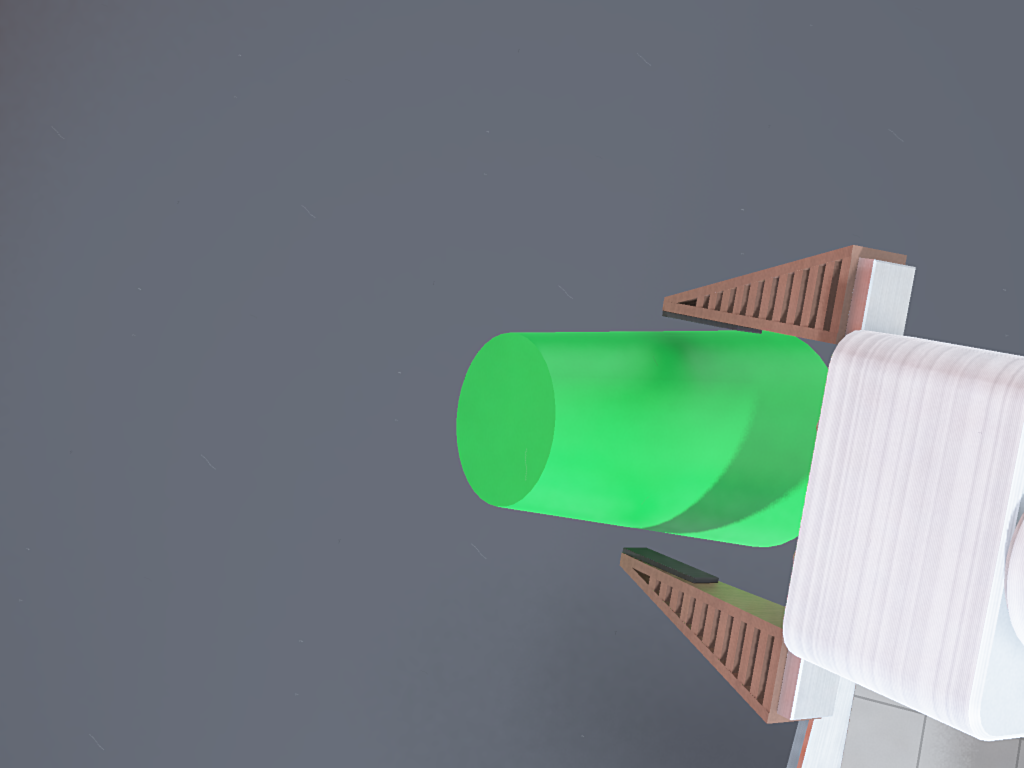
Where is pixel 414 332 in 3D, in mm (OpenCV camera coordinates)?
(-104, -55, 1465)

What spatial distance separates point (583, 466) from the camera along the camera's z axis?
38.5 centimetres

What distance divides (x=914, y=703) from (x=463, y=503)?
1.110 metres

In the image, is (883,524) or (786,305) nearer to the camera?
(883,524)

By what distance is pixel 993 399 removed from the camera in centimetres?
30.1

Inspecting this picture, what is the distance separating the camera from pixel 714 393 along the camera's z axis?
0.407 meters

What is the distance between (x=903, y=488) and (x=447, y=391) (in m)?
1.140

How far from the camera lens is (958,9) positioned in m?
1.583

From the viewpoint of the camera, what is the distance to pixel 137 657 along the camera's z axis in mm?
1366

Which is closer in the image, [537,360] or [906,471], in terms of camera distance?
[906,471]

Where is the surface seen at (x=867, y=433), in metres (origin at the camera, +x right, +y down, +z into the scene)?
(0.085, 0.012, 0.329)

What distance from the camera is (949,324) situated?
1.478 meters

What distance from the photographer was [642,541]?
4.617 ft

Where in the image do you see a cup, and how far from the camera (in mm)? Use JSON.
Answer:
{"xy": [646, 429], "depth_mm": 392}

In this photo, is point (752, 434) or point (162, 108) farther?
point (162, 108)

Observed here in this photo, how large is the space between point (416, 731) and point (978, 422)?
111.8cm

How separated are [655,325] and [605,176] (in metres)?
0.181

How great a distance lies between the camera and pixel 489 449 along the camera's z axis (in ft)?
1.323
